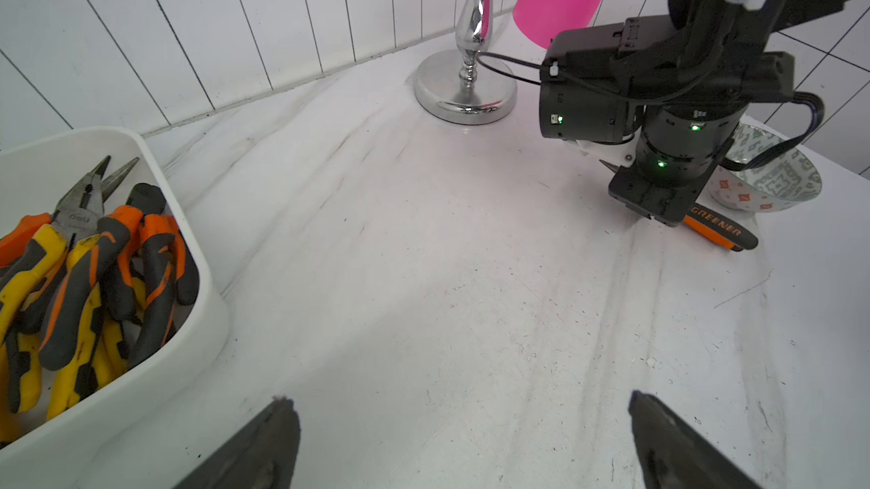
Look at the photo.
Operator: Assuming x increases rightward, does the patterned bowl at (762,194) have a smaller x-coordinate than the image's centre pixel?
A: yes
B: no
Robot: B
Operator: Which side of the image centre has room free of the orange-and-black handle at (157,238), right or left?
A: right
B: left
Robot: A
